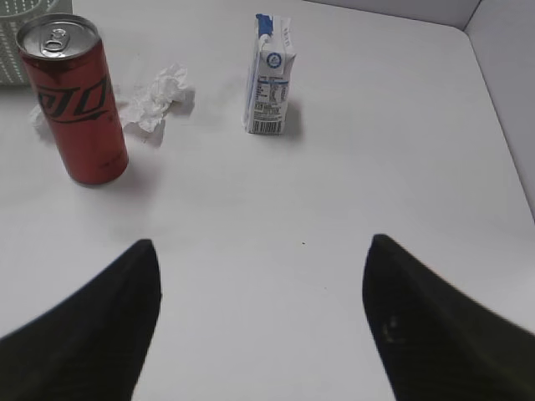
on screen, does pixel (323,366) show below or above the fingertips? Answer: Pixel (323,366) appears below the fingertips in the picture.
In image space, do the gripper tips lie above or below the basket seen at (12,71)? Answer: In the frame, the gripper tips are below the basket seen at (12,71).
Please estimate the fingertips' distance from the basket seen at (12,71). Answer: It measures 16.0 inches.
